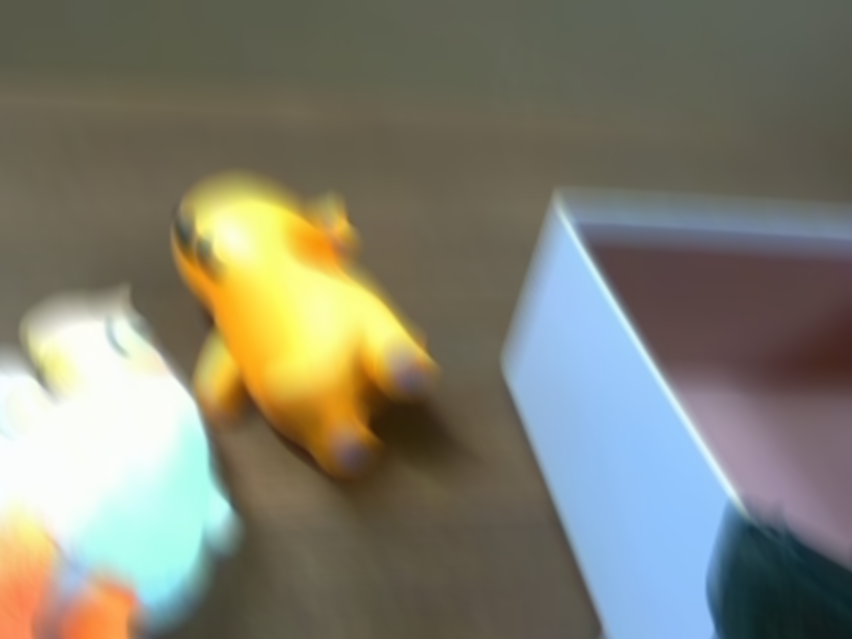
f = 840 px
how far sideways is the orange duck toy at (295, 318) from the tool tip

Left: 0.9 centimetres

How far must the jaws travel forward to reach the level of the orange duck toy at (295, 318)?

20.4 centimetres

